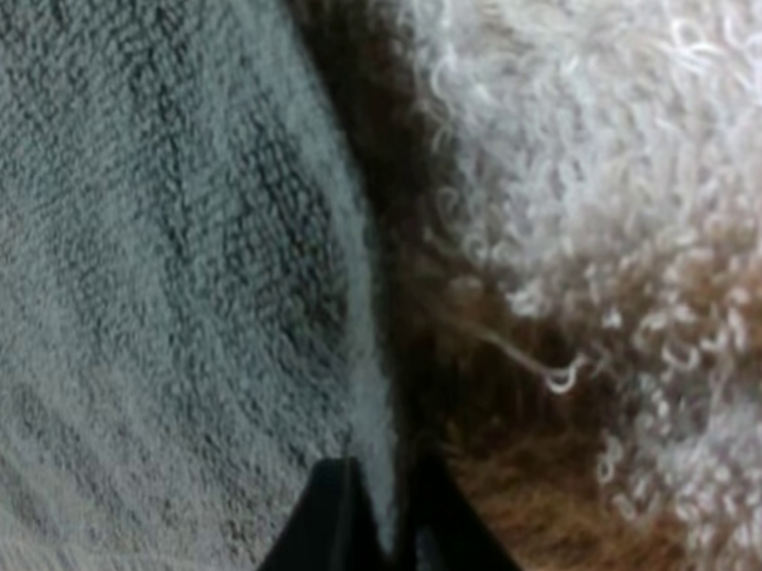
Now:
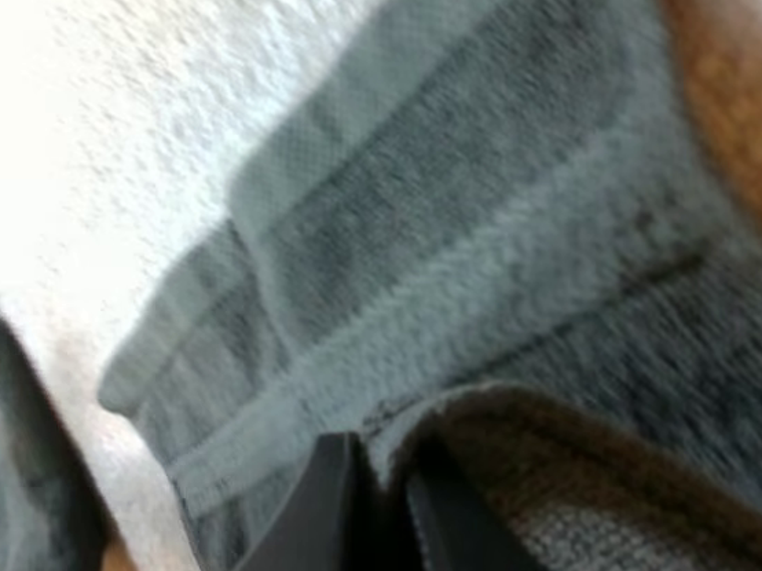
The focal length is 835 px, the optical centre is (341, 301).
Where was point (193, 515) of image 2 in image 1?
out of view
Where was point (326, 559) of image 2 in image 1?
on the gripper
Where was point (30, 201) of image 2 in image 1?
out of view
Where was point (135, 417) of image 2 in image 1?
out of view
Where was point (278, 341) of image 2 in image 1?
out of view
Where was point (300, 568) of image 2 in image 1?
on the gripper
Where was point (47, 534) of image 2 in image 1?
out of view
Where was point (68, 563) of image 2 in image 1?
out of view
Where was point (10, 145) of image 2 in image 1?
out of view
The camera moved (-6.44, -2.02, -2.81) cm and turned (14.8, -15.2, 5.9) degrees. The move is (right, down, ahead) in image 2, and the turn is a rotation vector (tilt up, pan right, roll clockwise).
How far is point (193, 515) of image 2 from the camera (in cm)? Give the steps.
Match in image 1: out of view, so can't triangulate
Depth by eye ≈ 32.2 cm
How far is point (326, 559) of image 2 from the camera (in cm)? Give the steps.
Match in image 1: it moves with the camera, so can't triangulate
Depth by eye ≈ 7.5 cm
